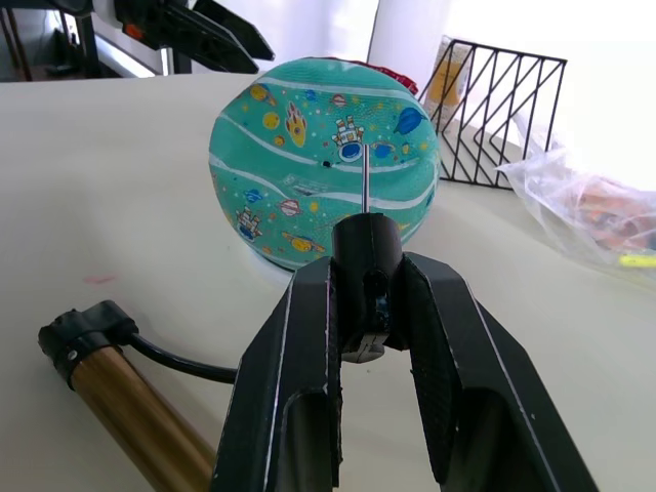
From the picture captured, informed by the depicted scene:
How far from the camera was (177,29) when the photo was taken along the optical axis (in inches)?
12.15

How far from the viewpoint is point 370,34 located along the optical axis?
3.086ft

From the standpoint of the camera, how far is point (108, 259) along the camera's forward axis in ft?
1.007

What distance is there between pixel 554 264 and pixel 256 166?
29.9cm

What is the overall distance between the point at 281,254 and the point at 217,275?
5.5 cm

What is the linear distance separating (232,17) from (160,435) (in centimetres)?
32.1

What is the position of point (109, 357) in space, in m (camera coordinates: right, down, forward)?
(-0.115, 0.060, 0.212)

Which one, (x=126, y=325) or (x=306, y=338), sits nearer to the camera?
(x=306, y=338)

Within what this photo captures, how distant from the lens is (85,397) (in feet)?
0.660

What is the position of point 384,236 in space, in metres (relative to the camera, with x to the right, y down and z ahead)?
(0.014, -0.002, 0.098)

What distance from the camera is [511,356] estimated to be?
0.065 metres

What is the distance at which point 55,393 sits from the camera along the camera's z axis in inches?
8.52

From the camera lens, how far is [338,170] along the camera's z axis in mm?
275

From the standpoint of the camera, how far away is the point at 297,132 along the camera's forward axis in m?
0.278

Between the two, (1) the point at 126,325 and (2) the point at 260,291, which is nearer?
(1) the point at 126,325

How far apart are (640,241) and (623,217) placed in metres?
0.042

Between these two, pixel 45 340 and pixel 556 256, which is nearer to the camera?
pixel 45 340

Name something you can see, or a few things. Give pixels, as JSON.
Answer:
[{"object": "needle", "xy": [366, 177]}]
